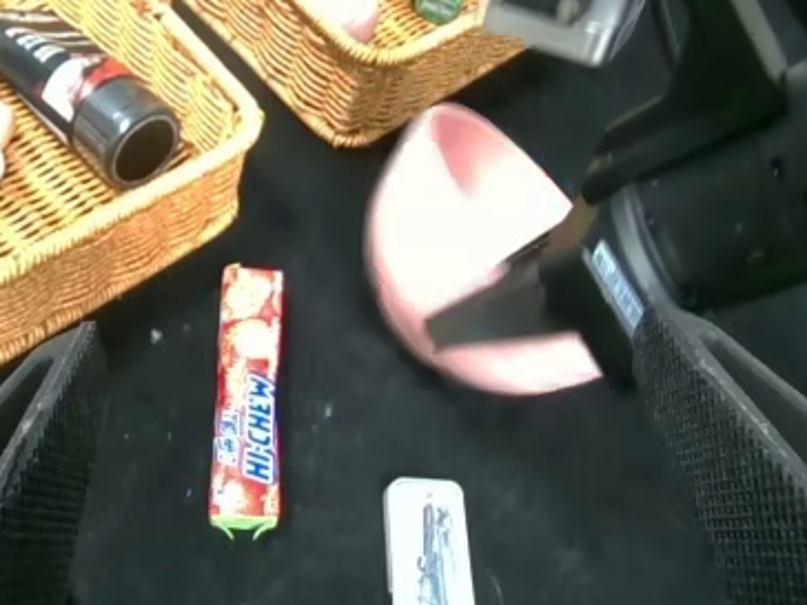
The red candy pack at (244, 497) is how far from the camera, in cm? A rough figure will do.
30 cm
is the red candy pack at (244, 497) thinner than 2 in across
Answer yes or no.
yes
